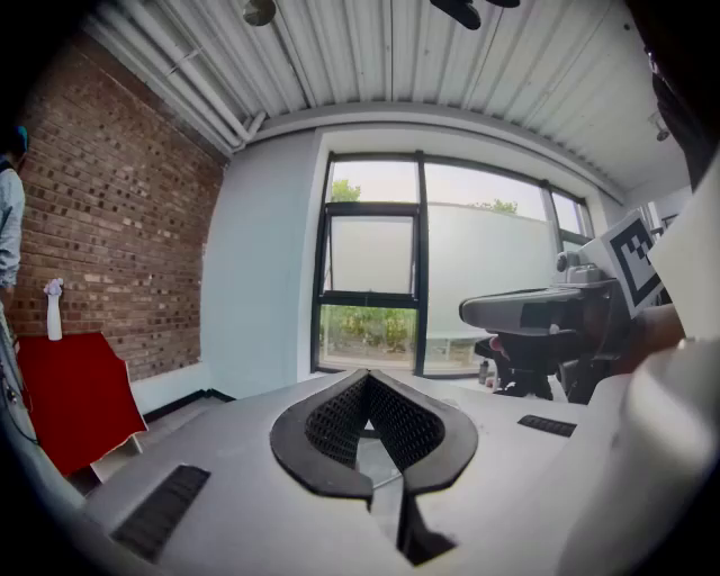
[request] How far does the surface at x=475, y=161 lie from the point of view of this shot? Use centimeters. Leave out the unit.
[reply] 141.1
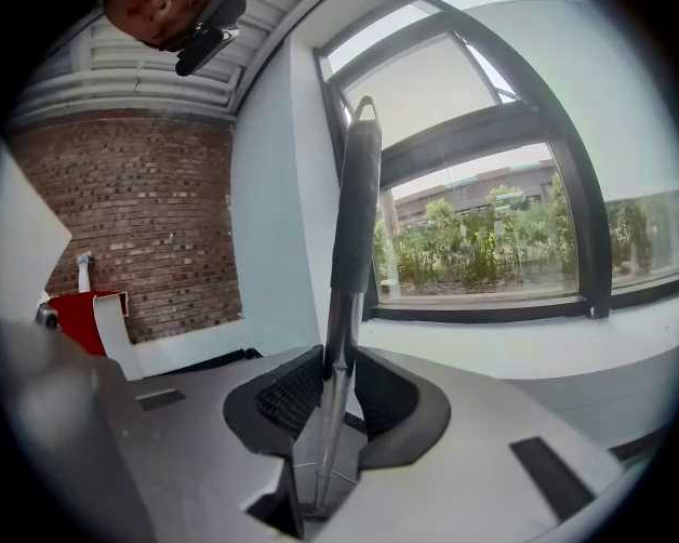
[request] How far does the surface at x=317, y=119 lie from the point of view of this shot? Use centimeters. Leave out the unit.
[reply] 66.9
